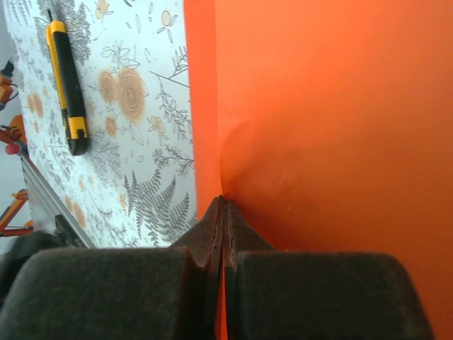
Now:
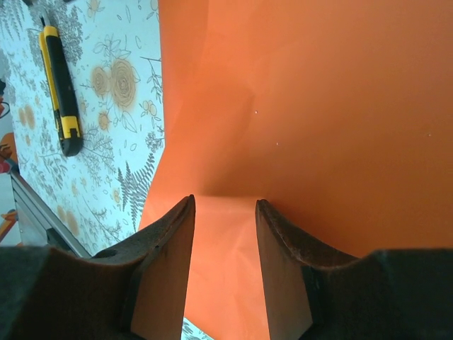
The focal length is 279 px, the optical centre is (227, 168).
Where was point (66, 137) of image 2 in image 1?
[73, 137]
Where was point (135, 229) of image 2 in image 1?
[141, 236]
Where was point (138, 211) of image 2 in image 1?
[143, 220]
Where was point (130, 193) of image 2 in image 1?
[136, 201]
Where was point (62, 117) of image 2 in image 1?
[69, 118]
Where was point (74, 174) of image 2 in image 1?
[81, 170]
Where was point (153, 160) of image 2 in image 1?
[159, 176]
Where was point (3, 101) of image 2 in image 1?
[12, 83]
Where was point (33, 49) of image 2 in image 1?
[41, 39]
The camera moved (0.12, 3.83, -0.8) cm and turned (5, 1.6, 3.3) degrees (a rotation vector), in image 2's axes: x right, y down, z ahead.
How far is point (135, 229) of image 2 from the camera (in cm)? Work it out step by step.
Same point in image 1: (141, 236)
Lens distortion: small
Corrected for the turn = (141, 236) rotated by (-5, -1.6, -3.3) degrees = (135, 268)
Disparity in y = 268 - 229 = 39 px
Pixels from centre = 268 - 168 = 100 px
Depth = (focal length * move down - pixels from centre * move ahead) / disparity = (279 * 3.83 - 100 * (-0.8)) / 39 = (1068.57 - (-80)) / 39 = 1148.57 / 39 = 29.5 cm
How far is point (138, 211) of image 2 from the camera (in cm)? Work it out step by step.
Same point in image 1: (143, 220)
Lens distortion: small
Corrected for the turn = (143, 220) rotated by (-5, -1.6, -3.3) degrees = (136, 251)
Disparity in y = 251 - 211 = 40 px
Pixels from centre = 251 - 168 = 83 px
Depth = (focal length * move down - pixels from centre * move ahead) / disparity = (279 * 3.83 - 83 * (-0.8)) / 40 = (1068.57 - (-66.4)) / 40 = 1134.97 / 40 = 28.4 cm
